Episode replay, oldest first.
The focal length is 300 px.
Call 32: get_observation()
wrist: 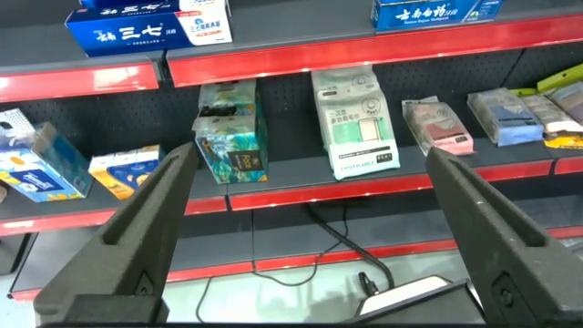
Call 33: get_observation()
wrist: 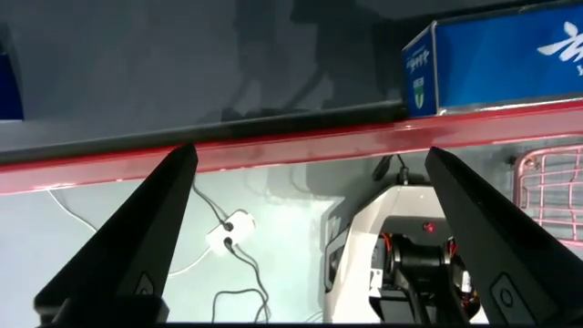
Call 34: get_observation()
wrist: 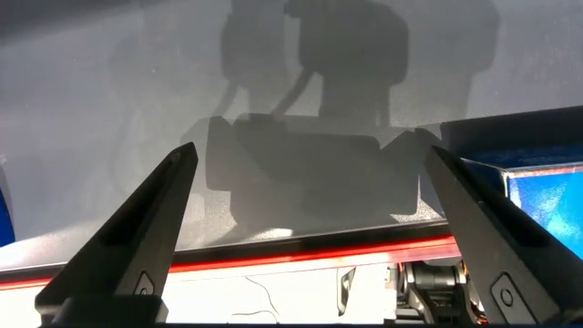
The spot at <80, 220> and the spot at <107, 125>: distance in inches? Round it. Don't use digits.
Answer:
two inches
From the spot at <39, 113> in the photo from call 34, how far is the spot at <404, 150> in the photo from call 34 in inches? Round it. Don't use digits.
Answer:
eight inches
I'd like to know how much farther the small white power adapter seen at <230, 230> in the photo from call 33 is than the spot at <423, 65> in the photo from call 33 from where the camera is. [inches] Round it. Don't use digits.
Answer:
forty-two inches
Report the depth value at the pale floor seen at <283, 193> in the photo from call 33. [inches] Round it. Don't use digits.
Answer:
forty-five inches
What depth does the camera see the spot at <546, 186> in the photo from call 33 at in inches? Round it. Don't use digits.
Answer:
forty inches
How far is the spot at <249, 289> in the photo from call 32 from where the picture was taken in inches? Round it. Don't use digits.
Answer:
forty-four inches
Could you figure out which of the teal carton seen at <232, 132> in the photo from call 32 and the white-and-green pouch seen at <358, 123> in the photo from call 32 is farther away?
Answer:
the white-and-green pouch
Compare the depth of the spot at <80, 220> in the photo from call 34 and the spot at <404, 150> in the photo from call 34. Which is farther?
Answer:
the spot at <80, 220> in the photo from call 34
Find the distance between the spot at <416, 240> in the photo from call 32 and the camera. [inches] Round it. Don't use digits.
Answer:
forty-two inches
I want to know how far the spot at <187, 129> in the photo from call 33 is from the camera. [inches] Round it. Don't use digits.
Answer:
seven inches
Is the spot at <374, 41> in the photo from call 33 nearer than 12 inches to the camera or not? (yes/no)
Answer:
yes
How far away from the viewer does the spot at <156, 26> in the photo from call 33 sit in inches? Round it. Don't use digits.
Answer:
six inches
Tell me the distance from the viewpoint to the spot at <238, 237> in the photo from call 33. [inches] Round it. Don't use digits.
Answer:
forty-seven inches
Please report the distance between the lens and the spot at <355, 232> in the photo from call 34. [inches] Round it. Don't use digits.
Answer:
six inches
